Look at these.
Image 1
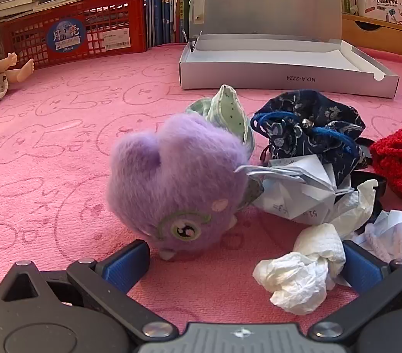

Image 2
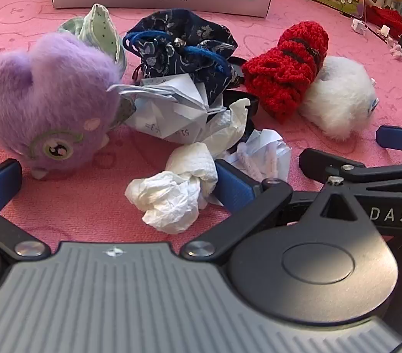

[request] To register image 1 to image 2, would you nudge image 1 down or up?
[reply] up
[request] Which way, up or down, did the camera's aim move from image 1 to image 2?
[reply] down
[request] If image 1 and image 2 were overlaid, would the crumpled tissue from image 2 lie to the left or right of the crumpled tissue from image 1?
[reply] left
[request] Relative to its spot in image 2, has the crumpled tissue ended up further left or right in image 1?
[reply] right
